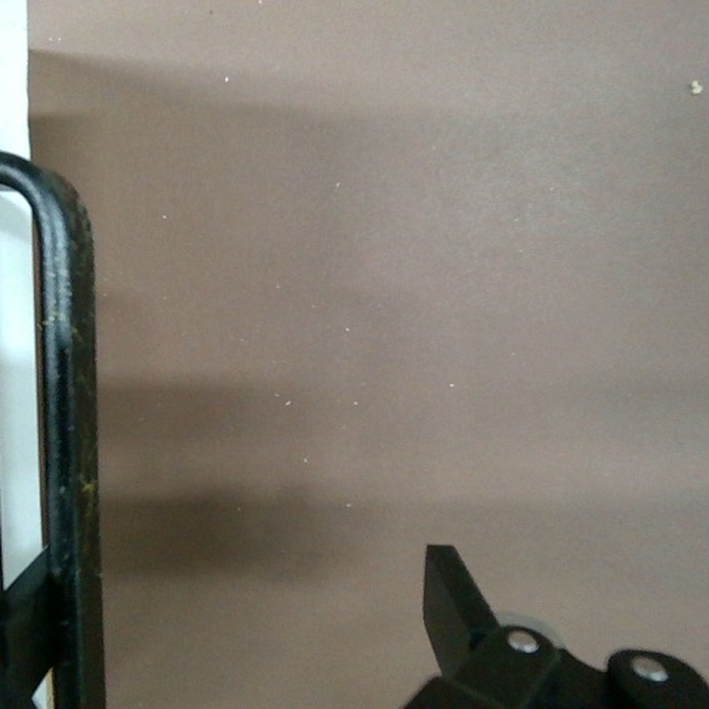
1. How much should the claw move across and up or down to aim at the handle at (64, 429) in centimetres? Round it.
4 cm left, then 5 cm up
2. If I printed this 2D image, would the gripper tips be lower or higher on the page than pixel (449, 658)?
higher
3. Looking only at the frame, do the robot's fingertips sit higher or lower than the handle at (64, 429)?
lower
